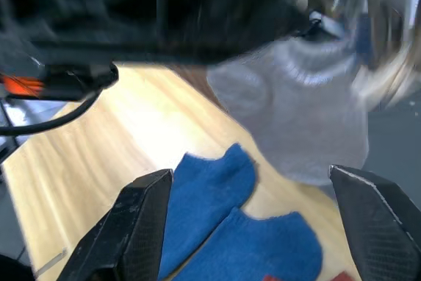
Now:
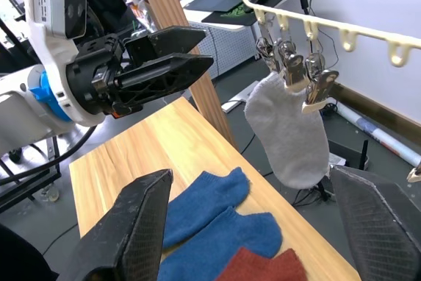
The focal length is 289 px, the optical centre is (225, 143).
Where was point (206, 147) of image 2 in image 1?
[182, 115]
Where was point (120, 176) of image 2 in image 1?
[71, 173]
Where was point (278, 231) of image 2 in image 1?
[315, 240]
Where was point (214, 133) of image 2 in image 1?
[190, 93]
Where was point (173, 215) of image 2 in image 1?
hidden
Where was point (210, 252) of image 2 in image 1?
out of view
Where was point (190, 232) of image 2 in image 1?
[184, 254]
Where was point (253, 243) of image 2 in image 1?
[282, 263]
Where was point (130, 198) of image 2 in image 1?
on the gripper
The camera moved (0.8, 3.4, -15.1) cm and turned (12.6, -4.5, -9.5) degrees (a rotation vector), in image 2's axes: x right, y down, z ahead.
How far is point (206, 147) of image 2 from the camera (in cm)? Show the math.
Same point in image 1: (182, 115)
Lens distortion: small
With the camera's turn undone = (182, 115) rotated by (-12.6, 4.5, 9.5) degrees = (205, 174)
Disparity in y = 174 - 147 = 27 px
Pixels from centre = 174 - 143 = 31 px
Depth = (focal length * move down - pixels from centre * move ahead) / disparity = (289 * 3.4 - 31 * (-15.1)) / 27 = (982.6 - (-468.1)) / 27 = 1450.7 / 27 = 53.7 cm
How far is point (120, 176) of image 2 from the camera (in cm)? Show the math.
Same point in image 1: (71, 173)
Lens distortion: small
With the camera's turn undone = (71, 173) rotated by (-12.6, 4.5, 9.5) degrees = (86, 212)
Disparity in y = 212 - 176 = 36 px
Pixels from centre = 212 - 143 = 69 px
Depth = (focal length * move down - pixels from centre * move ahead) / disparity = (289 * 3.4 - 69 * (-15.1)) / 36 = (982.6 - (-1041.9)) / 36 = 2024.5 / 36 = 56.2 cm
